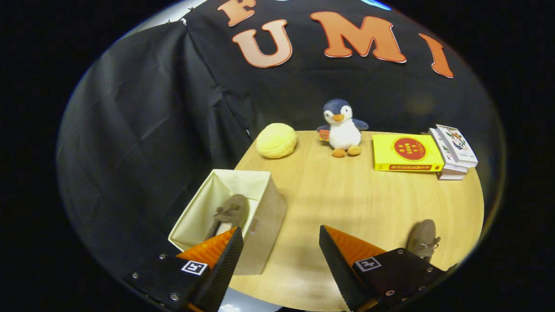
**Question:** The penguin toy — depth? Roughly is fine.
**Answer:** About 51 centimetres

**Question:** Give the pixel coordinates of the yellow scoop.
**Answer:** Can't see any yellow scoop

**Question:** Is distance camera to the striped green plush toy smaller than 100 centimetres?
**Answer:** Striped green plush toy not found

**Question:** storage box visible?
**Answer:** Yes

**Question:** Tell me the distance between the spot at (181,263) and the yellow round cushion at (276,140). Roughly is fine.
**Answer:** About 56 centimetres

